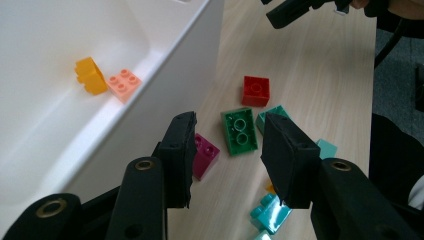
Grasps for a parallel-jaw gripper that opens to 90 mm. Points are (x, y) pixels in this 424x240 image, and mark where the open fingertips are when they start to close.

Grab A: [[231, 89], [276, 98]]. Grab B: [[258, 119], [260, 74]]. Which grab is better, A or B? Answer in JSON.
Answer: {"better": "A", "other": "blocked"}

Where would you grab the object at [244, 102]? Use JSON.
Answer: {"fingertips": [[232, 92], [274, 98]]}

